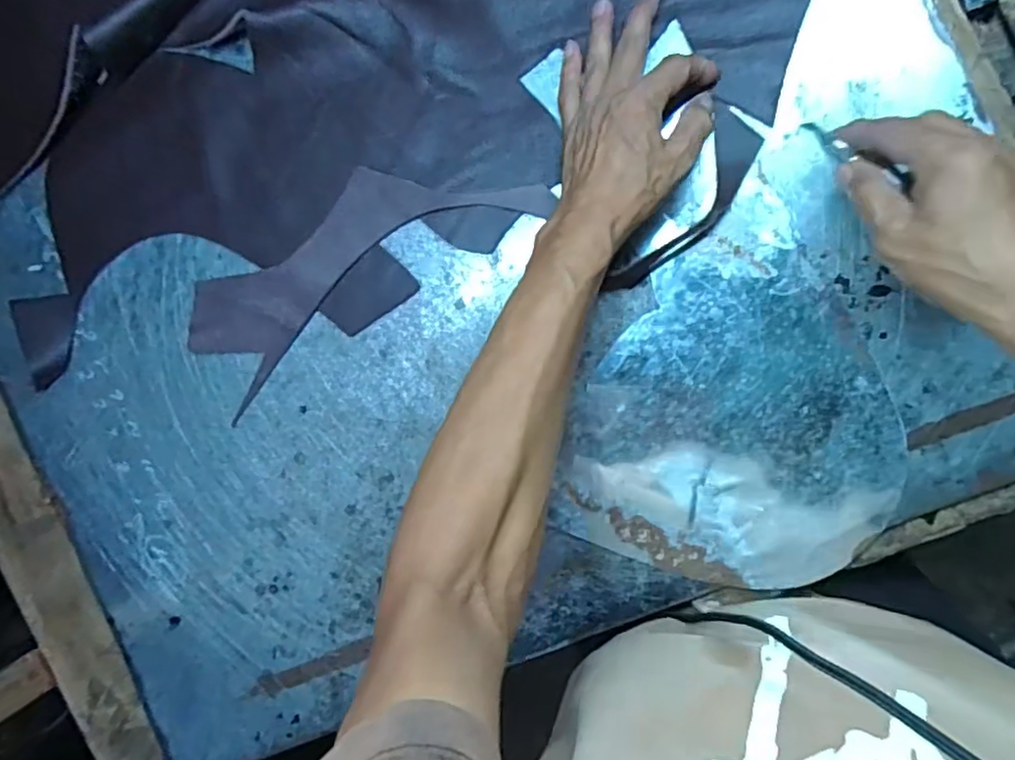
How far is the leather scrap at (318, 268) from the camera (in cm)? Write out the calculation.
Edges: (232, 421), (556, 202)
Physical size ~ 29.7 cm
Size in pixels = sqrt((556 - 232)**2 + (421 - 202)**2) = 391 px
Focal length ~ 620 px
Distance from the camera = focal length * physical size / size in pixels = 620 * 29.7 / 391 = 47.1 cm
